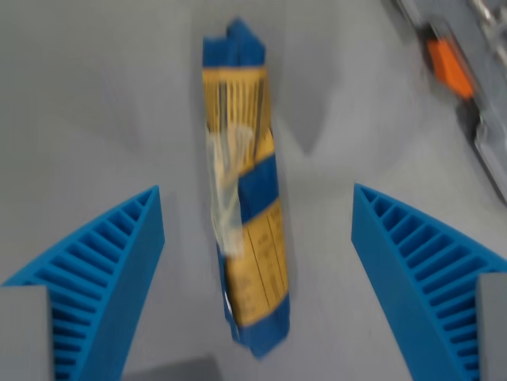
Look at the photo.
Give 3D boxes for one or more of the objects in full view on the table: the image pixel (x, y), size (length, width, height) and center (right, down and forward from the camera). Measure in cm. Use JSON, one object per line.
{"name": "blue and yellow wrapper", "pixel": [249, 234], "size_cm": [15.3, 3.1, 3.7], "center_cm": [-0.3, 0.4, 22.6]}

